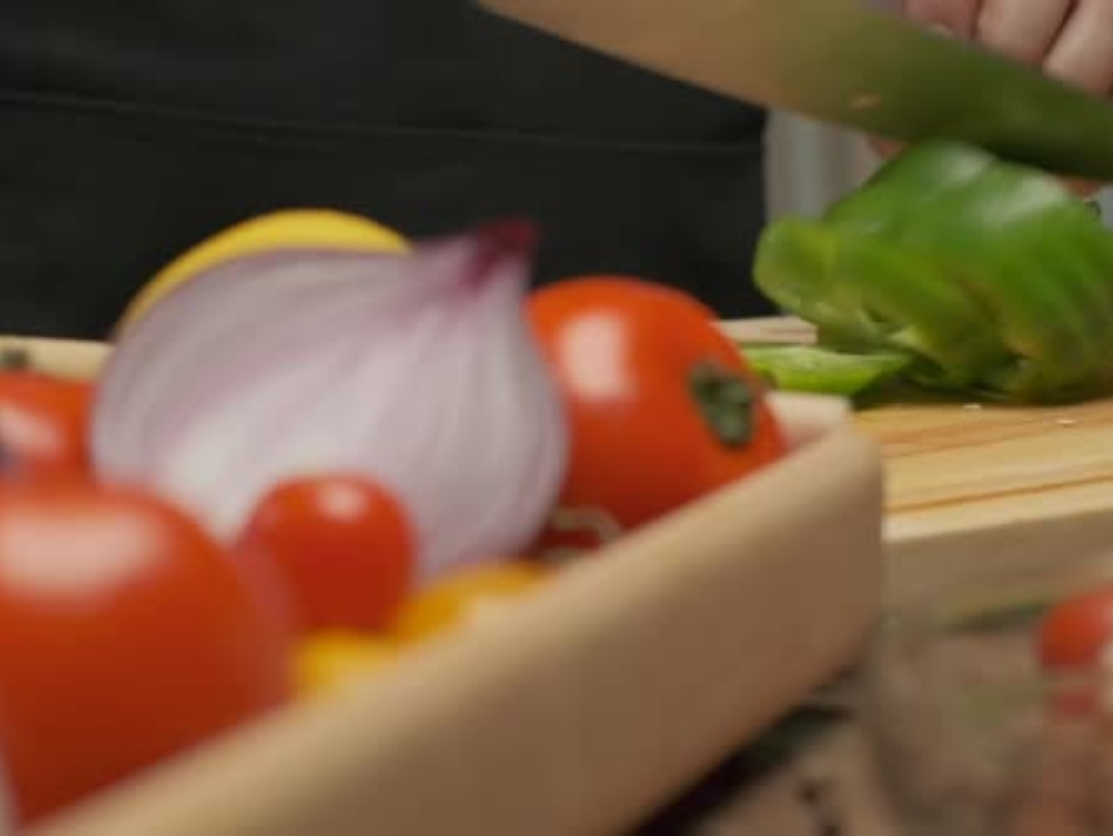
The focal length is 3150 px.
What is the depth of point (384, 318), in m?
0.52
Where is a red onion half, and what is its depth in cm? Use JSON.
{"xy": [348, 389], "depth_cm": 51.4}
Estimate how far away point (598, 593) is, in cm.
46.1
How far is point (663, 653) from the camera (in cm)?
48.3
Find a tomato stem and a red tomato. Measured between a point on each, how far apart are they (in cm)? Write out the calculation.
Tomato stem: at (726, 404), depth ≈ 58.1 cm
Red tomato: at (648, 396), depth ≈ 56.9 cm
Offset in the image plane ≈ 1.5 cm
Depth offset = 58.1 − 56.9 = 1.2 cm
Distance = √(offset in the image plane² + depth offset²) = √(1.5² + 1.2²) = 1.9 cm
